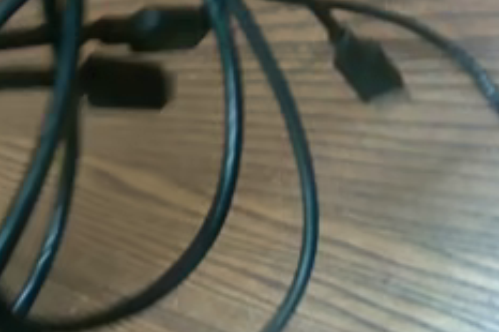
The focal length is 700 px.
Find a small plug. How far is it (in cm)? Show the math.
Position in the image: (365, 67)
Edges: (341, 34), (387, 93)
Apparent size = √((387 − 341)² + (93 − 34)²) = 75 px
True size ≈ 3.9 cm
Distance from the camera = focal length × true size / apparent size = 700 × 3.9 / 75 = 36.4 cm
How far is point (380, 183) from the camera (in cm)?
34.3
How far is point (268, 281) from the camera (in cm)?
36.7
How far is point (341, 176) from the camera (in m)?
0.353
